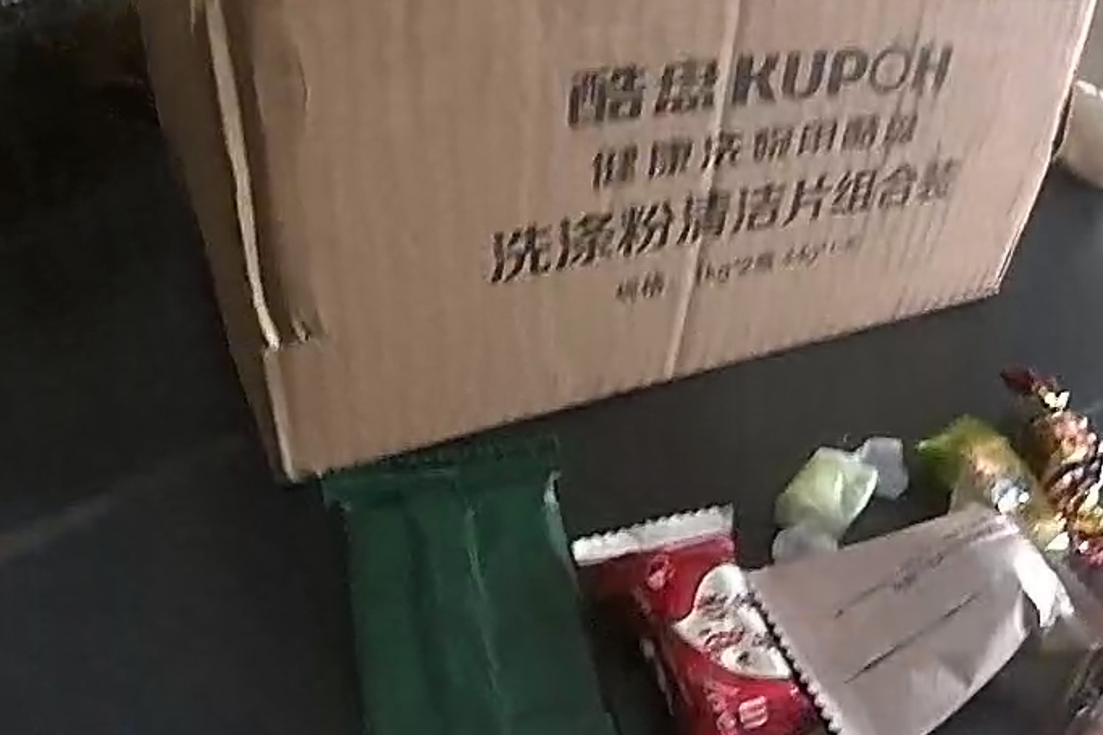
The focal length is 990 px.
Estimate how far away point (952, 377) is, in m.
0.25
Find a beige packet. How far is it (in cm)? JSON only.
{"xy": [898, 640], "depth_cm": 17.7}
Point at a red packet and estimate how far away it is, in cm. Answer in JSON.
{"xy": [717, 648], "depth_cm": 17.7}
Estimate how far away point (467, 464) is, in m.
0.23
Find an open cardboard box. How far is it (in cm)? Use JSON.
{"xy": [596, 81], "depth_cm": 18.0}
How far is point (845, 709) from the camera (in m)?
0.17
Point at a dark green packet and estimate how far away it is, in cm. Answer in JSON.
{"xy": [483, 648], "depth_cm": 19.2}
